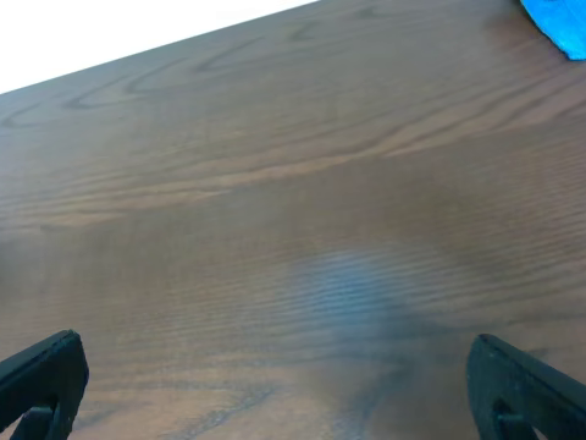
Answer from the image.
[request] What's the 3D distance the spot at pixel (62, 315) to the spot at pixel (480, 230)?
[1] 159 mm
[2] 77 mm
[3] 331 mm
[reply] 3
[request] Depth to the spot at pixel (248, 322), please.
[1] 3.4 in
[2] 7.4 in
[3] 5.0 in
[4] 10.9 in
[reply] 4
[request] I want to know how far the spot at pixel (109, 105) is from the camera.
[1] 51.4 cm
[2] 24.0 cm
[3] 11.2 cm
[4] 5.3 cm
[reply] 1
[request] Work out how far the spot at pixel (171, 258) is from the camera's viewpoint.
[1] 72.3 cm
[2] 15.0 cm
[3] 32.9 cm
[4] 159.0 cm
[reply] 3
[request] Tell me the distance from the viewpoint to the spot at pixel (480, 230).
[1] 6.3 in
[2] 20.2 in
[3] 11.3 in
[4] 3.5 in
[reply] 3
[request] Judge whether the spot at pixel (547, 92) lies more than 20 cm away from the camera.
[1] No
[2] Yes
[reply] 2
